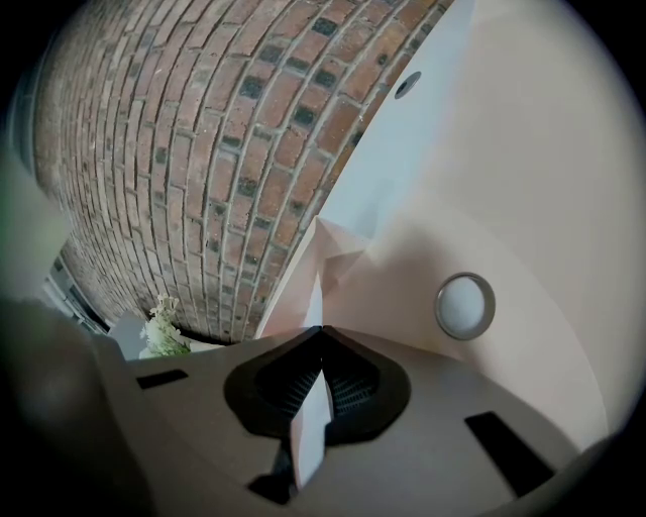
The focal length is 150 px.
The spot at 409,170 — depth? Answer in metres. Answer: 0.115
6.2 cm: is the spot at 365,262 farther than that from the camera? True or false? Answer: True
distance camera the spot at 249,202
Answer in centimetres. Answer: 31.8
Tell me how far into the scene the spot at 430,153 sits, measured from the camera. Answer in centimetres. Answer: 9.5
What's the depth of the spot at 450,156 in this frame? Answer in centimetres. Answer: 7.8
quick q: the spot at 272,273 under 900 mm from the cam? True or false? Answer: True
